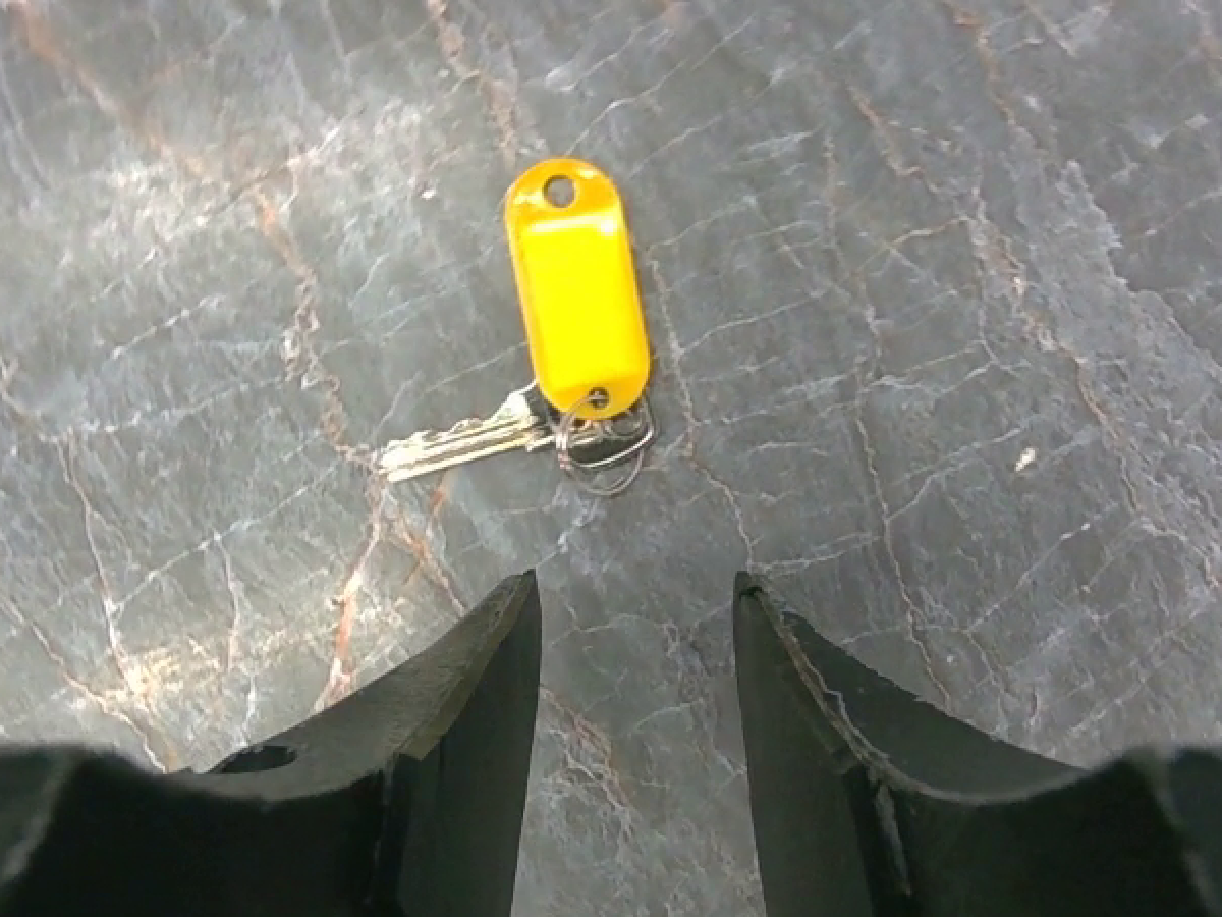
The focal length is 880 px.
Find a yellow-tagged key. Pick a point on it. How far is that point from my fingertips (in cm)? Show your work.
Where the fingertips would meet: pixel (636, 591), depth ≈ 15.0 cm
Yellow-tagged key: pixel (569, 239), depth ≈ 16.2 cm
Forward = object depth - fingertip depth = 16.2 - 15.0 = 1.2 cm
Right of the fingertips ≈ -1.2 cm
Down from the fingertips ≈ -6.3 cm
Distance = sqrt(forward^2 + right^2 + down^2) = sqrt(1.2^2 + (-1.2)^2 + (-6.3)^2) = 6.5 cm
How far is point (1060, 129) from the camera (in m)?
0.176
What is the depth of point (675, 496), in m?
0.175
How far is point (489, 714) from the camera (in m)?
0.099
